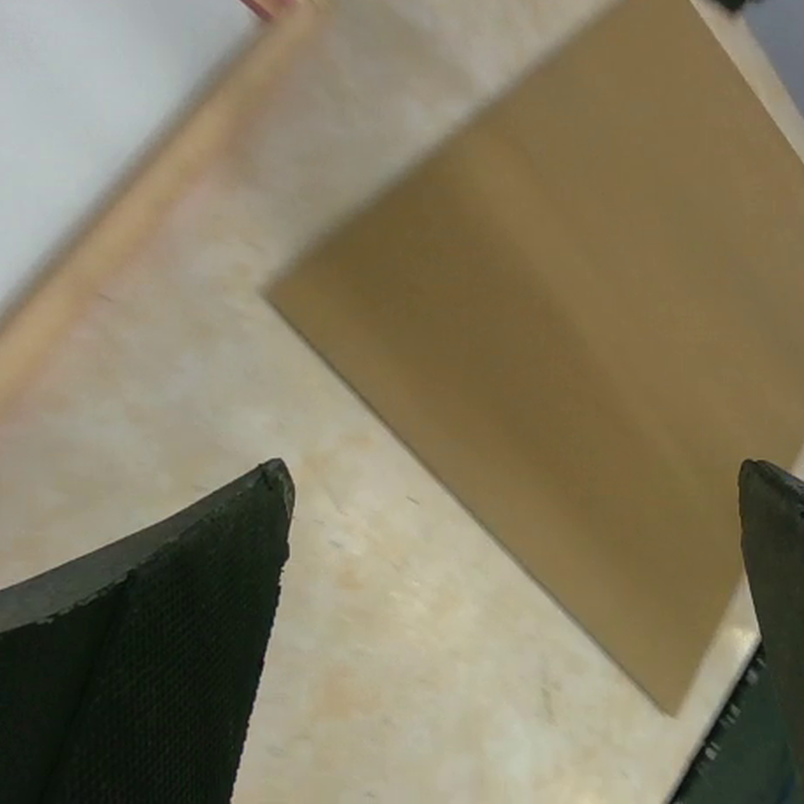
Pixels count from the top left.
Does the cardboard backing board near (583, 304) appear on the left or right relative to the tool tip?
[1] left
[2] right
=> 2
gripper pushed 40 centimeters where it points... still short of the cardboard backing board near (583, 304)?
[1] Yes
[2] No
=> 2
